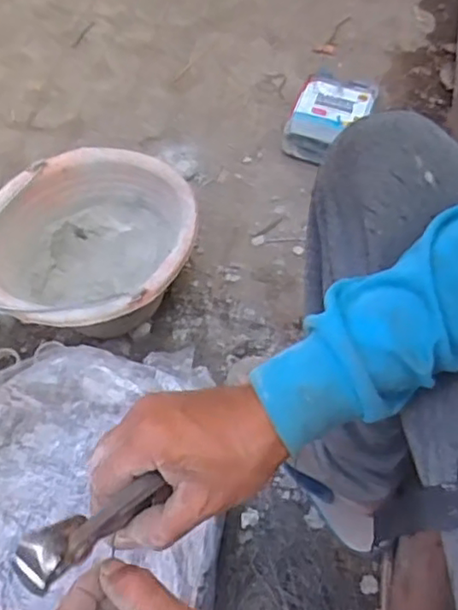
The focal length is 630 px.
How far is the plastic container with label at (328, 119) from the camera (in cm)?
105.9
